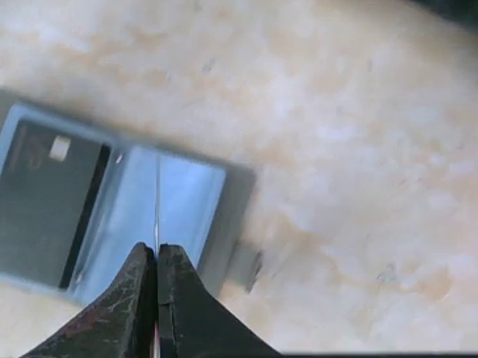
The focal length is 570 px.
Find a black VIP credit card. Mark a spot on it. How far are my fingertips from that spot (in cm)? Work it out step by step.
Where the fingertips would meet: at (161, 254), depth ≈ 14.9 cm
Black VIP credit card: at (46, 192), depth ≈ 31.3 cm
Ahead = object depth - fingertip depth = 31.3 - 14.9 = 16.4 cm
Right of the fingertips ≈ -6.8 cm
Down from the fingertips ≈ -1.1 cm
Total distance = √(ahead² + right² + down²) = √(16.4² + (-6.8)² + (-1.1)²) = 17.8 cm
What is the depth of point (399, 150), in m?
0.32
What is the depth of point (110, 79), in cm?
34.1
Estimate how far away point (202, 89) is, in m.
0.33
